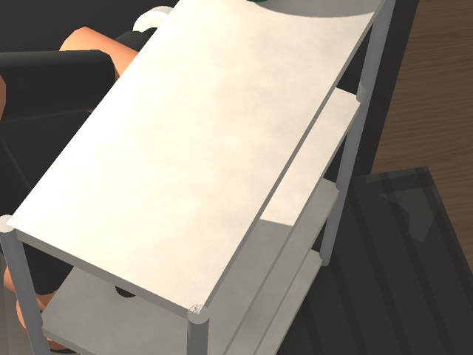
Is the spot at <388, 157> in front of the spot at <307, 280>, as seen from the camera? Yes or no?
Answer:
No.
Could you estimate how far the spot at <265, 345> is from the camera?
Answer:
125 centimetres.
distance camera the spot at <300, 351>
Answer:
126 centimetres.
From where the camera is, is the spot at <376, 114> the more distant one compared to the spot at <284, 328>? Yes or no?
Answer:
Yes.
